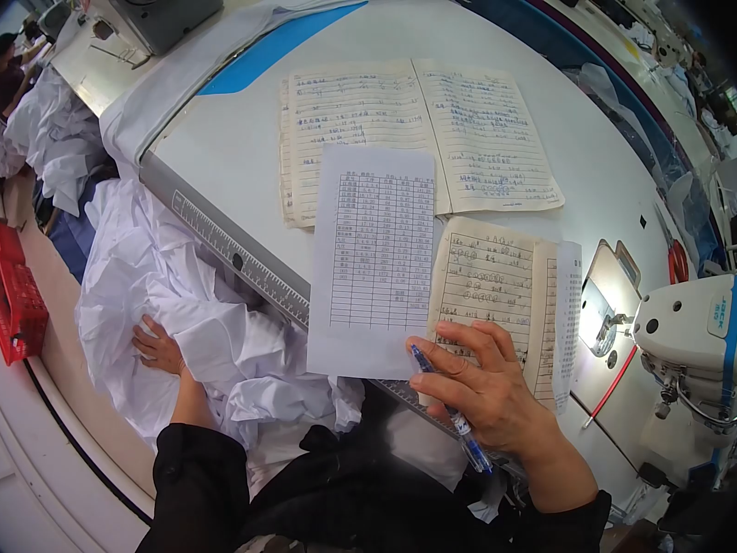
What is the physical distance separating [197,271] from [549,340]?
45.4 cm

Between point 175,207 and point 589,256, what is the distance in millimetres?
469

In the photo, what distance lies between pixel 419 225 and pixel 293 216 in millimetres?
109

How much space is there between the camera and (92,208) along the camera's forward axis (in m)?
0.488

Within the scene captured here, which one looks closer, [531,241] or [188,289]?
[531,241]

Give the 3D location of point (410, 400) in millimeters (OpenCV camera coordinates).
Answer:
(41, 117, 250)

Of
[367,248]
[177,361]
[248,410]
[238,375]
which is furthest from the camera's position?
[177,361]

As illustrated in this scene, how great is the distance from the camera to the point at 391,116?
0.823 feet

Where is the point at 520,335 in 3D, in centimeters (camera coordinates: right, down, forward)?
(14.9, 5.6, 24.5)

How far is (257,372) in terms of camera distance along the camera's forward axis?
39.7 centimetres

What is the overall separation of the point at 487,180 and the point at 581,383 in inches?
9.97

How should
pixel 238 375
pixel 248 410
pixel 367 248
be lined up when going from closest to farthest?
pixel 367 248
pixel 248 410
pixel 238 375

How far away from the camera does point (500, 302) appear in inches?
9.72

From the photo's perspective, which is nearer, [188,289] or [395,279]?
[395,279]

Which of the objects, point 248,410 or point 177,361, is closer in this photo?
point 248,410

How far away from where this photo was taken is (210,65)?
0.828 feet

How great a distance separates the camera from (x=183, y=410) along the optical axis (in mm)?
298

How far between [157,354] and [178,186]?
13.28 inches

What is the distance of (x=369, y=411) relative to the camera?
430mm

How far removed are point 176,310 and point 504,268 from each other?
41.0 cm

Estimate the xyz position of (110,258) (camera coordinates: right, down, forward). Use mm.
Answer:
(-467, -38, 359)

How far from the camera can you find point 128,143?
24.0 cm

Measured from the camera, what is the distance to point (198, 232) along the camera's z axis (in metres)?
0.251
